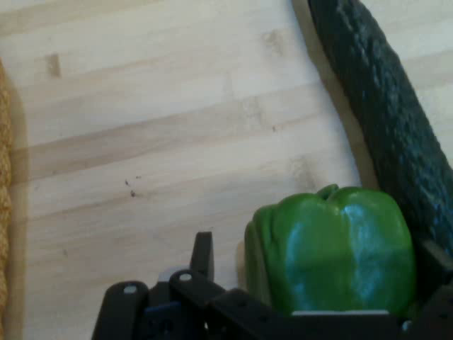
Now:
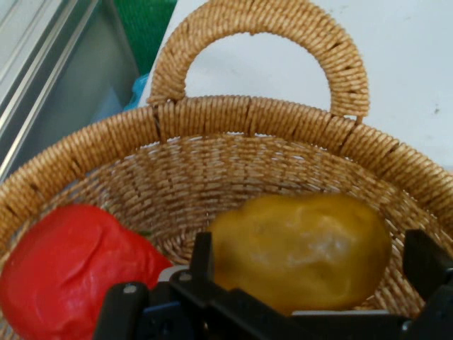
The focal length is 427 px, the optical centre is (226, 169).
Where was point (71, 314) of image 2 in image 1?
out of view
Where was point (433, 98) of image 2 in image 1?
out of view
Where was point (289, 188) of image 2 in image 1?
out of view
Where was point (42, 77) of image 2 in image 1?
out of view
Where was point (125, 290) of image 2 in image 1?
on the gripper
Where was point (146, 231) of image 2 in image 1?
out of view
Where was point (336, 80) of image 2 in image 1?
out of view
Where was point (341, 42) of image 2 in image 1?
out of view
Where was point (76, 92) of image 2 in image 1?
out of view
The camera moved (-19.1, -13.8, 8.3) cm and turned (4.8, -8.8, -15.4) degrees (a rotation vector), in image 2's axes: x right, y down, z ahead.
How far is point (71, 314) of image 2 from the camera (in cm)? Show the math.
Same point in image 1: out of view, so can't triangulate
Depth ≈ 17.3 cm
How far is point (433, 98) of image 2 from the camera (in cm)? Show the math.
Same point in image 1: out of view, so can't triangulate
Depth ≈ 32.5 cm
